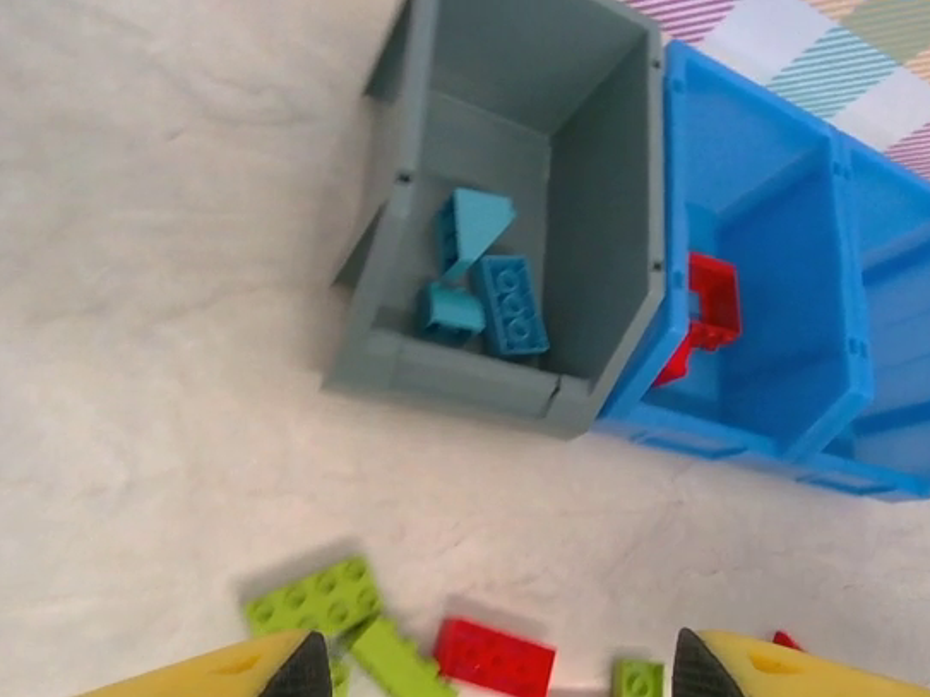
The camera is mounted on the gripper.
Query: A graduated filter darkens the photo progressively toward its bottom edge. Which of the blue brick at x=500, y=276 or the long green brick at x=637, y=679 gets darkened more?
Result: The long green brick.
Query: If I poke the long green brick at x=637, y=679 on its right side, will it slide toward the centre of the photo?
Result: Yes.
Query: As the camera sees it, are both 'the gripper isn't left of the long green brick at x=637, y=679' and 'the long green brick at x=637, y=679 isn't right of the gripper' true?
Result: No.
